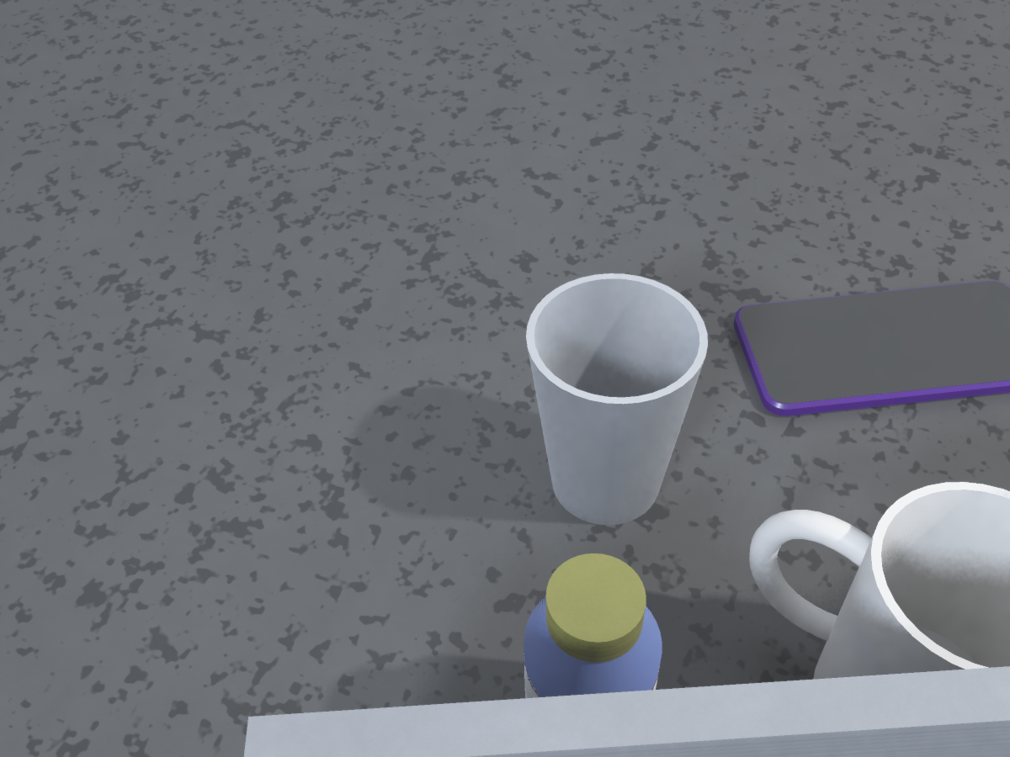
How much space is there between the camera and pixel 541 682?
0.32 meters

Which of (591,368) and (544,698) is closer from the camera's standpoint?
(544,698)

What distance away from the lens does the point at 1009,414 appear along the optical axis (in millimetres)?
469

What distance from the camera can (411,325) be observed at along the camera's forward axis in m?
0.52

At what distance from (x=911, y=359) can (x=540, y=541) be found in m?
0.20

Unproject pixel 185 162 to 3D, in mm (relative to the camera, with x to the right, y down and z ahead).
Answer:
(-192, -130, 615)

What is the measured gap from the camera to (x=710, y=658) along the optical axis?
0.39 metres

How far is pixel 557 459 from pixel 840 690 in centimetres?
17.2

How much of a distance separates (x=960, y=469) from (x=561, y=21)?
0.42m

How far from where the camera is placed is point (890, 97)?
2.097 ft

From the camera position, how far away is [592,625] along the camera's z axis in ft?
0.99

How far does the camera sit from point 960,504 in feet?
1.11

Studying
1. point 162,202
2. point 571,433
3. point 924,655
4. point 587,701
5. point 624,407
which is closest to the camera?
point 587,701

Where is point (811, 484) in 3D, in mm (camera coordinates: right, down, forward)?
(134, 46, 447)

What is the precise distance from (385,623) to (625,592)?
134 millimetres

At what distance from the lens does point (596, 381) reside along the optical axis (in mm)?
439

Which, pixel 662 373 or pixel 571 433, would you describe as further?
pixel 662 373
